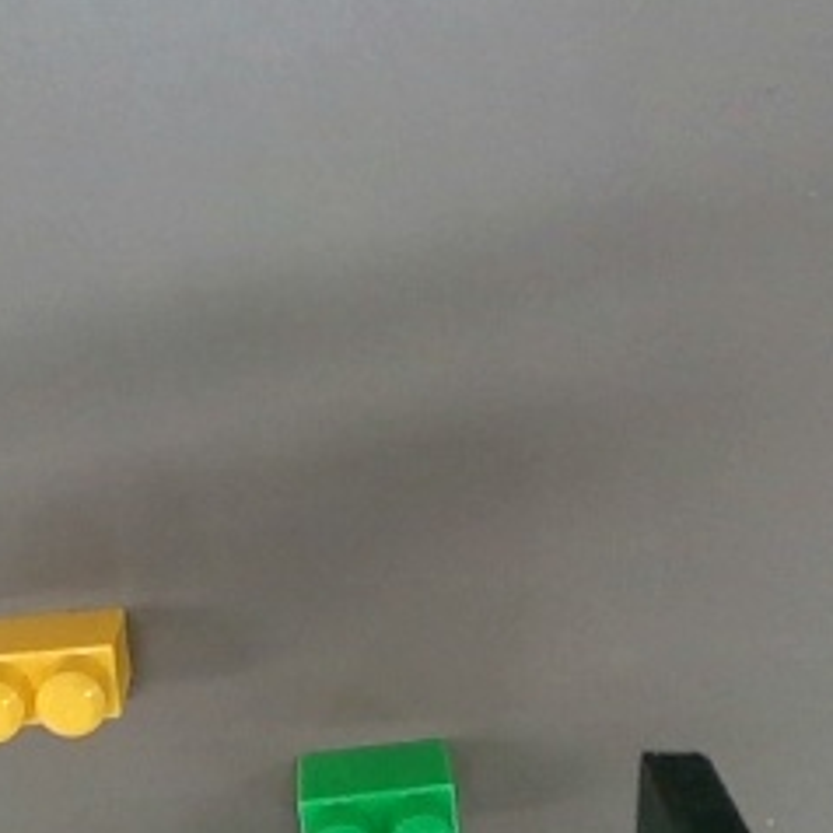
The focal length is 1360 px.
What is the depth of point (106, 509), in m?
0.555
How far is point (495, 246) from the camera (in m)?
0.542
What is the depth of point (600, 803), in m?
0.588
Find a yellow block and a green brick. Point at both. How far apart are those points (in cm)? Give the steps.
Yellow block: at (57, 670), depth ≈ 52.1 cm
Green brick: at (369, 803), depth ≈ 54.2 cm
Gap in the image plane ≈ 13.4 cm
Depth gap = 54.2 − 52.1 = 2.1 cm
Total distance = √(gap in the image plane² + depth gap²) = √(13.4² + 2.1²) = 13.6 cm
